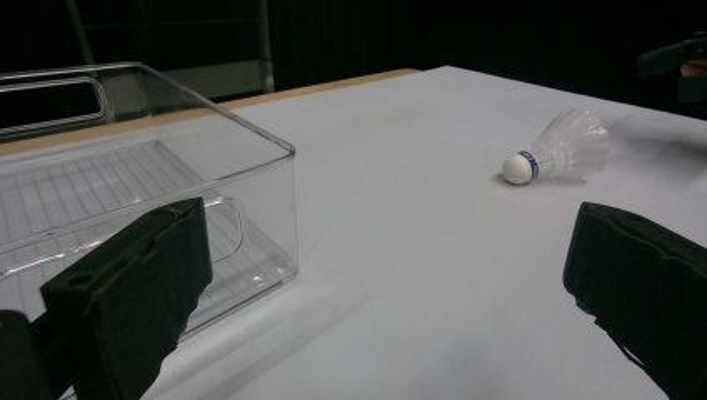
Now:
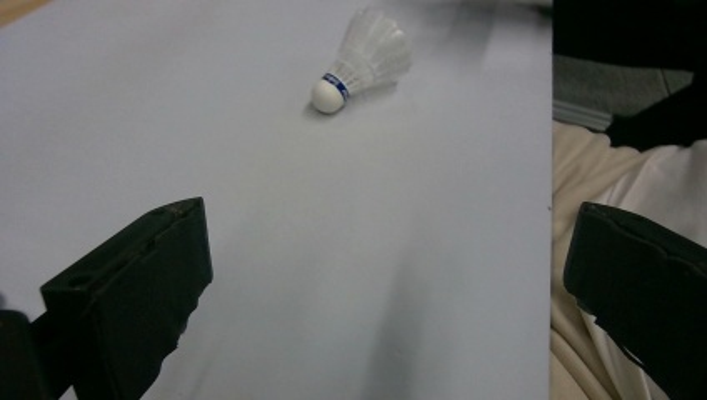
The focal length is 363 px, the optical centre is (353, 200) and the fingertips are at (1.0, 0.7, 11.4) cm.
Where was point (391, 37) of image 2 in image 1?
[591, 132]
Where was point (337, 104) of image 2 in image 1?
[524, 177]
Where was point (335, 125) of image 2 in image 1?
[517, 193]
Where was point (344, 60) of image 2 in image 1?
[541, 143]
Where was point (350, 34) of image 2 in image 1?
[553, 125]
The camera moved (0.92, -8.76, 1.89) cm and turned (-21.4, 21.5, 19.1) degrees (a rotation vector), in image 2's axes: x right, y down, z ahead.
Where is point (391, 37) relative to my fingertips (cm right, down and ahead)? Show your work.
In image 1: (591, 132)
Lens distortion: small
Without the rotation = (591, 132) rotated by (21.4, -21.5, -19.1) degrees = (397, -61)
Disparity in y = -61 - 37 = -98 px
Pixels from centre = -61 - 200 = -261 px
Depth = (focal length · move down - pixels from centre · move ahead) / disparity = (363 · (-8.76) - (-261) · 1.89) / (-98) = (-3179.88 - (-493.29)) / (-98) = -2686.59 / (-98) = 27.4 cm
Right of the camera = (x - centre x) · depth / focal length = (391 - 353) · 27.4 / 363 = 2.9 cm
Down from the camera = (y - centre y) · depth / focal length = (37 - 200) · 27.4 / 363 = -12.3 cm
From the fingertips = (right, down, depth) - fingertips = (2.9, -12.3, 27.4) - (1.0, 0.7, 11.4) = (1.9, -13.0, 16.0) cm
Between the fingers? no
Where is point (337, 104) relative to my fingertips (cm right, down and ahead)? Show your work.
In image 1: (524, 177)
Lens distortion: small
Without the rotation = (524, 177) rotated by (21.4, -21.5, -19.1) degrees = (348, 5)
Disparity in y = 5 - 104 = -99 px
Pixels from centre = 5 - 200 = -195 px
Depth = (focal length · move down - pixels from centre · move ahead) / disparity = (363 · (-8.76) - (-195) · 1.89) / (-99) = (-3179.88 - (-368.55)) / (-99) = -2811.33 / (-99) = 28.4 cm
Right of the camera = (x - centre x) · depth / focal length = (337 - 353) · 28.4 / 363 = -1.3 cm
Down from the camera = (y - centre y) · depth / focal length = (104 - 200) · 28.4 / 363 = -7.5 cm
From the fingertips = (right, down, depth) - fingertips = (-1.3, -7.5, 28.4) - (1.0, 0.7, 11.4) = (-2.3, -8.2, 17.0) cm
Between the fingers? no
